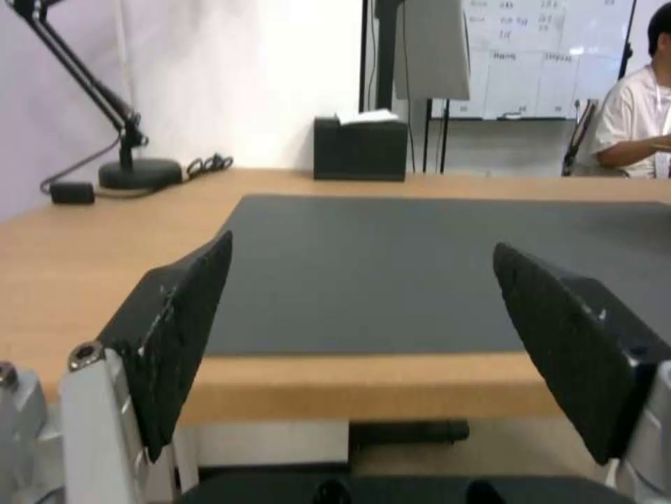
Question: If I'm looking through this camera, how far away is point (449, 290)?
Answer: 331 millimetres

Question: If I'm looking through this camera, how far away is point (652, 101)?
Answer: 1805 millimetres

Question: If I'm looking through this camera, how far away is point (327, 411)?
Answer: 241 millimetres

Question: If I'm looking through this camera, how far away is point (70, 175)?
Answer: 767 millimetres

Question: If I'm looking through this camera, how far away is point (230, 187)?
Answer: 660 millimetres

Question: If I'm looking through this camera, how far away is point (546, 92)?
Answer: 2805 millimetres

